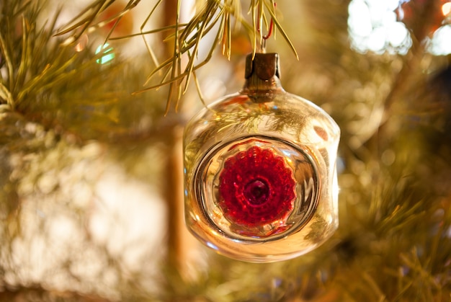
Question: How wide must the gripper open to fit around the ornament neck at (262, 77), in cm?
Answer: about 1.2 cm

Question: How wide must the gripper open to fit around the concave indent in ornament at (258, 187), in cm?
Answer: about 4.3 cm

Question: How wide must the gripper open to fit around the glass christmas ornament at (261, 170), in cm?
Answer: about 5.2 cm

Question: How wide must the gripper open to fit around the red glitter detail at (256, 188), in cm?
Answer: about 2.7 cm

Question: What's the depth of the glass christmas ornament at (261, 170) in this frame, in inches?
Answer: about 8.7 in

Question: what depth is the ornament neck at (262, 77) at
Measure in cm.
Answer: about 23.2 cm

